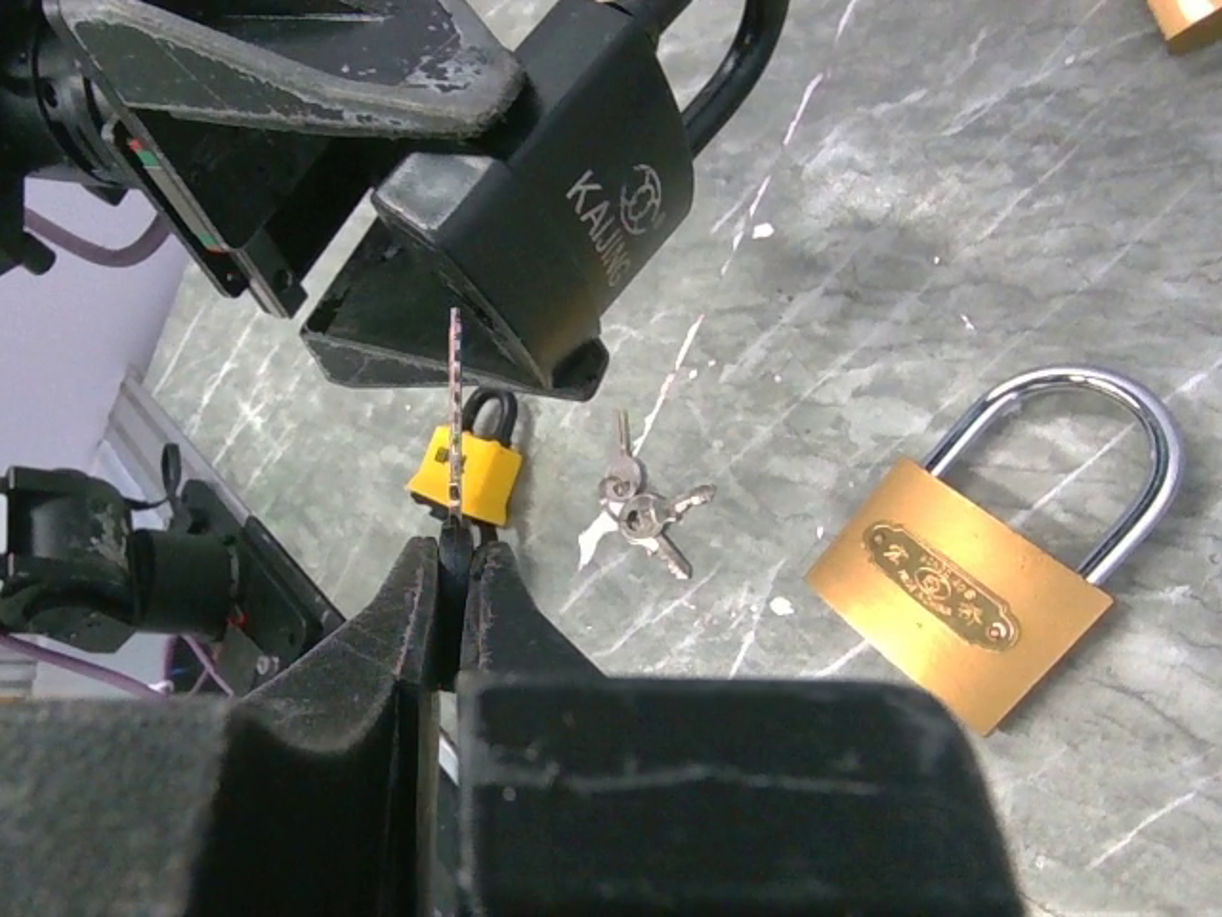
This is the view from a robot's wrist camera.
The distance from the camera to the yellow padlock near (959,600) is 0.232 meters.
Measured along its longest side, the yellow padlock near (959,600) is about 0.098 meters.
